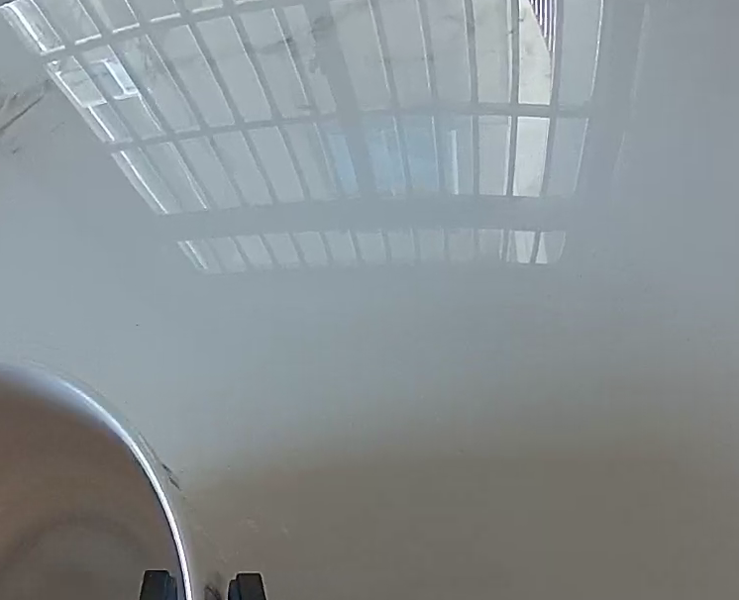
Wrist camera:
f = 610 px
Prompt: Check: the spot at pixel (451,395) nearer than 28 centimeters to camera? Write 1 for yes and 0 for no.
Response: 1

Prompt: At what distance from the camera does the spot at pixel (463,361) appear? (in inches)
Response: 6.6 inches.

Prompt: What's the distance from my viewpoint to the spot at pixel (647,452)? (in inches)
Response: 5.9 inches.

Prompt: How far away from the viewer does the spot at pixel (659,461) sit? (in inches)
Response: 5.8 inches.

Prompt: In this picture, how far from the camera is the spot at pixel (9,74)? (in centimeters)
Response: 28.2 centimeters.

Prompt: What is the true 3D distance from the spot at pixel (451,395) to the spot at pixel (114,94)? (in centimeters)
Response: 19.9 centimeters.

